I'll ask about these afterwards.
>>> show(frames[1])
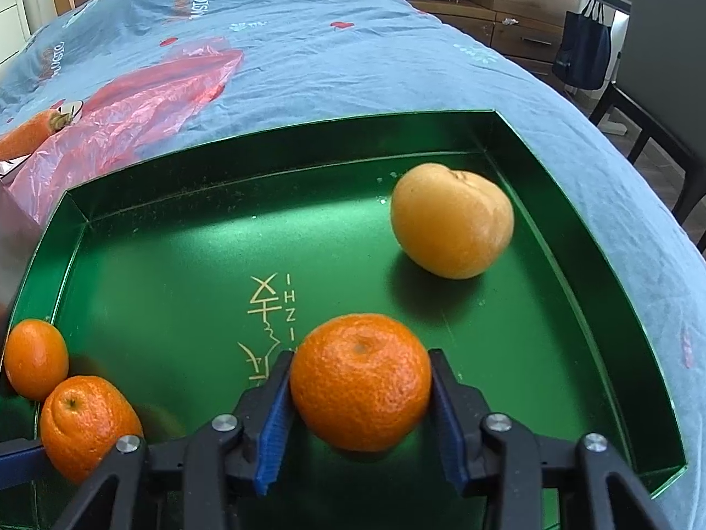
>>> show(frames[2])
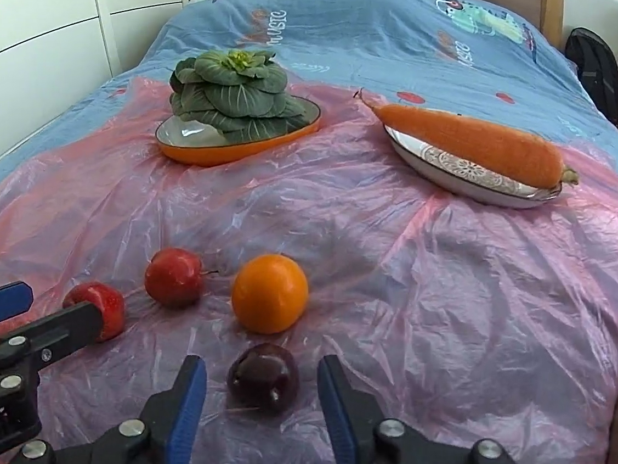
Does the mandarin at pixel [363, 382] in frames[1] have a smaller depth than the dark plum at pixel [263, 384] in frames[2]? Yes.
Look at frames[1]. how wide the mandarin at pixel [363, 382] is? 0.044 m.
